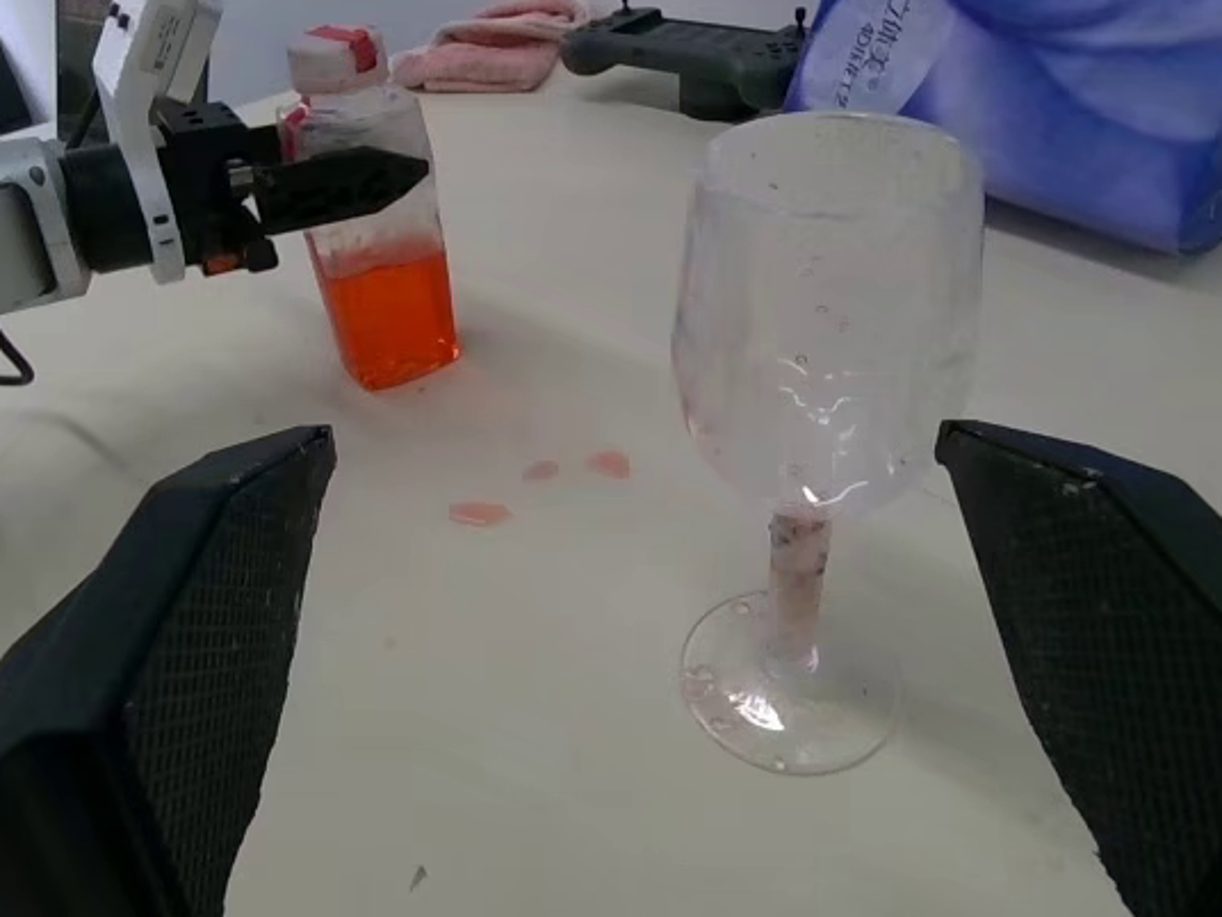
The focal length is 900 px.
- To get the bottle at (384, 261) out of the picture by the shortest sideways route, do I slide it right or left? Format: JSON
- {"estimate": "left"}
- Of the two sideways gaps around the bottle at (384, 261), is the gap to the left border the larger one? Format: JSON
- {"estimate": "no"}
